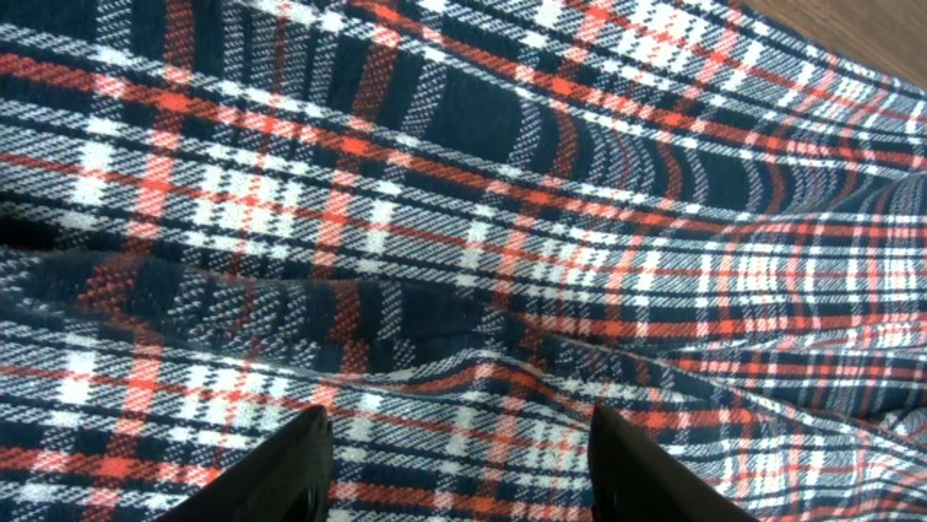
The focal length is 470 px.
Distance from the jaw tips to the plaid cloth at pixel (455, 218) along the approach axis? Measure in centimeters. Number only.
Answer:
5.0
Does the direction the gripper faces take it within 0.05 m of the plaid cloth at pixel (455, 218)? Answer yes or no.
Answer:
Yes
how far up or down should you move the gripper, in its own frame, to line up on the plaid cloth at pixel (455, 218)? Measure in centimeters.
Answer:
up 2.6
